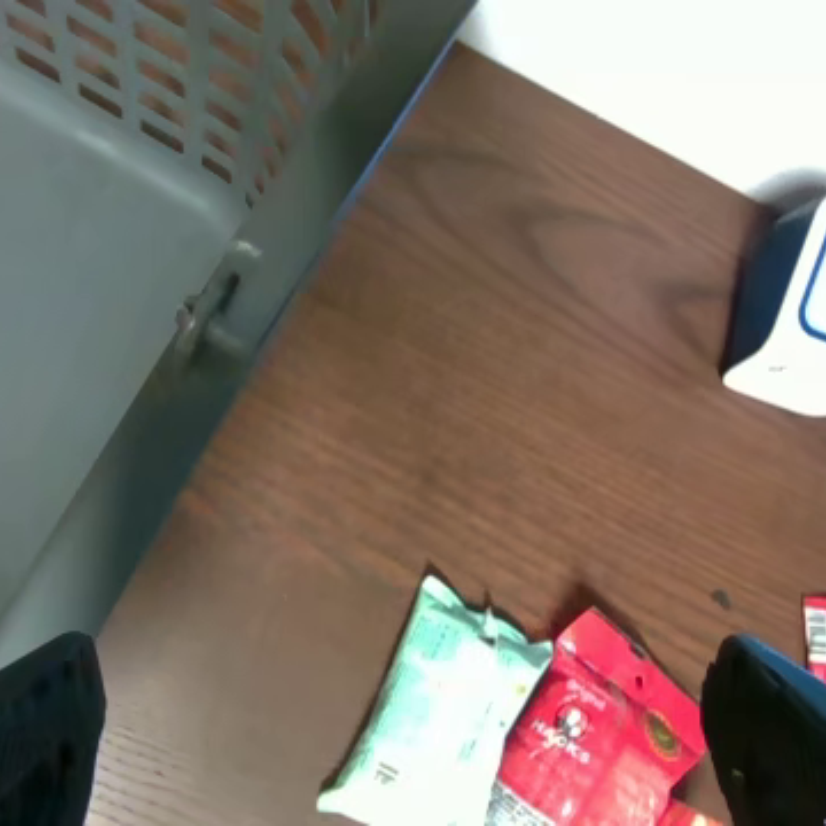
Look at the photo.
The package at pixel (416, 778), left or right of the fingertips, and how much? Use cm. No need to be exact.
right: 1
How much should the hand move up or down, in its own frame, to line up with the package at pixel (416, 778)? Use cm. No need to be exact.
down: 26
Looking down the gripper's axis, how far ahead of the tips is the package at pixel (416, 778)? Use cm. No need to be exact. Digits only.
19
